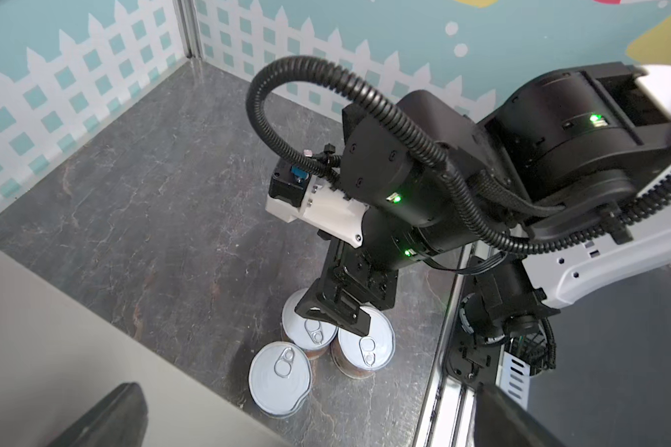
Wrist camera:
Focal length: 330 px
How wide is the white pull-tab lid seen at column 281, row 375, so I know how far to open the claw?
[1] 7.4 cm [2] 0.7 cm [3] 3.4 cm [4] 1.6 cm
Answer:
[1] 7.4 cm
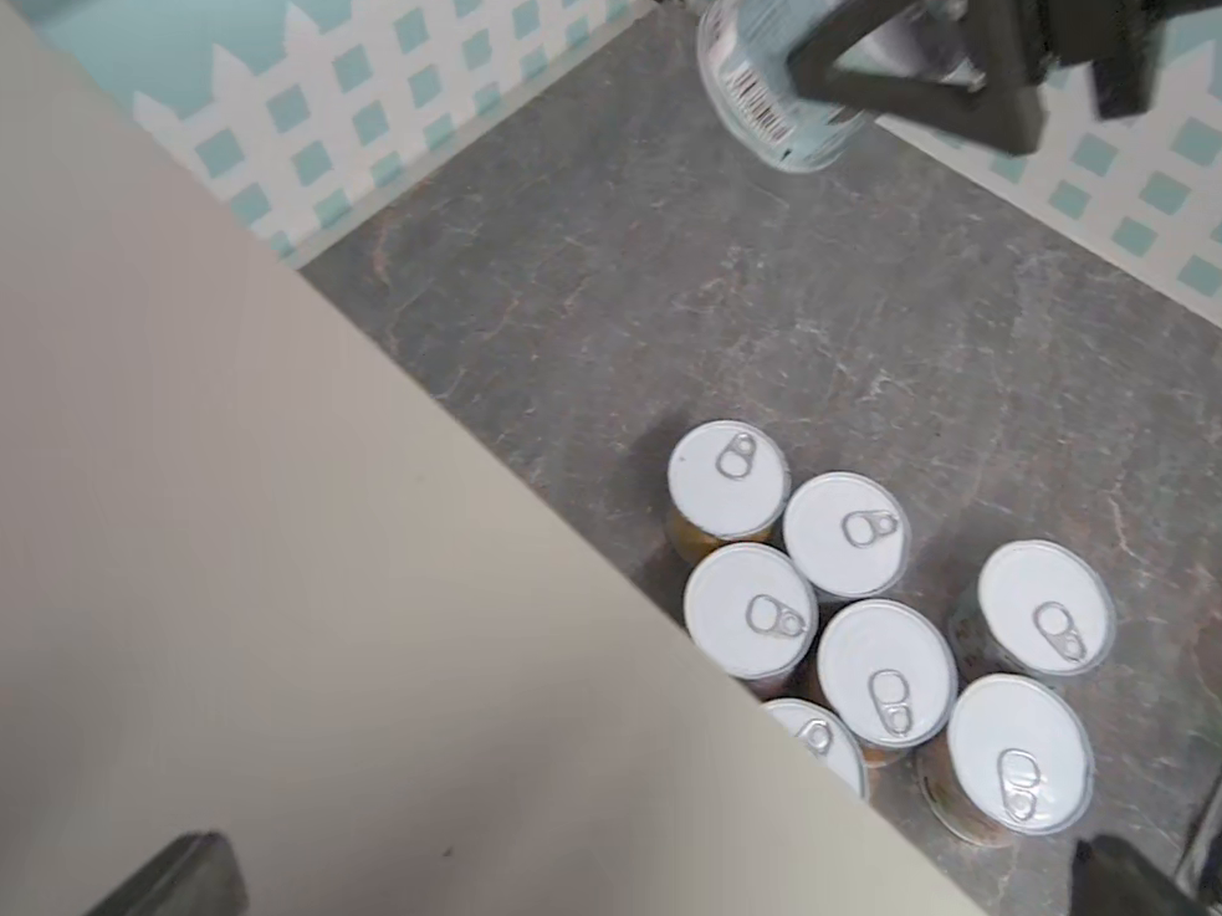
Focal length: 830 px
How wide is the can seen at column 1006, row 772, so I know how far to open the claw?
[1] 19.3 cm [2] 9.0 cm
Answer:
[2] 9.0 cm
